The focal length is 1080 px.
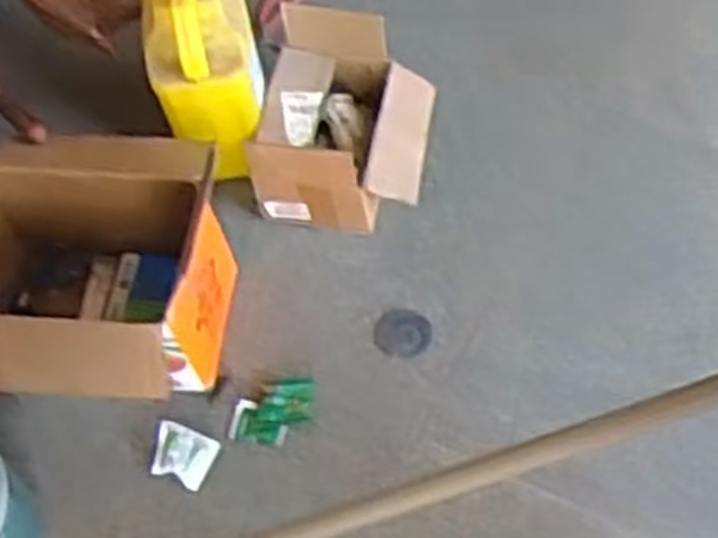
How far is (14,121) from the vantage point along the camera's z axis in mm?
1497

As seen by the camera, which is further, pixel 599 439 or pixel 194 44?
pixel 194 44

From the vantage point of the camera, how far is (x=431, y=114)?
1552mm

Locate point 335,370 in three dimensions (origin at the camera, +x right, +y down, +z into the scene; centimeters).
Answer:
(-2.9, 13.4, 142.2)

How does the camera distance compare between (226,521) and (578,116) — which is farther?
(578,116)

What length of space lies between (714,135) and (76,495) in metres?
1.02

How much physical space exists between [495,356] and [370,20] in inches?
19.75

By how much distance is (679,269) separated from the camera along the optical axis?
143.4cm

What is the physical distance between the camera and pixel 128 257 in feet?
5.00

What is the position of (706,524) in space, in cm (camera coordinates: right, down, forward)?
(42.1, 31.0, 125.6)

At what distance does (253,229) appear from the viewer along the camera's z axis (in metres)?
1.54

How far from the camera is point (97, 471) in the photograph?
134.3 centimetres

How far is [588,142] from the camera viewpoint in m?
1.61

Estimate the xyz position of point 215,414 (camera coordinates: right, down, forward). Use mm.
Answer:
(-181, 186, 1397)

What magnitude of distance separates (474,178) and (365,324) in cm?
28.6

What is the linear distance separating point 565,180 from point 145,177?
0.59 m

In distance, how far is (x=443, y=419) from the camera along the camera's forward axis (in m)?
1.38

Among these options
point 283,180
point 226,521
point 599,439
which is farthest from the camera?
point 283,180

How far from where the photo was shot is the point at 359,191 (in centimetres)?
144.0

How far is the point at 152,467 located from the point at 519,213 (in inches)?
24.00

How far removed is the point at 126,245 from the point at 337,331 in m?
0.31

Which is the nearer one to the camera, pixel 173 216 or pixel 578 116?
pixel 173 216

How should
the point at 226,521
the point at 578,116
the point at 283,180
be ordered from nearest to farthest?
the point at 226,521 < the point at 283,180 < the point at 578,116
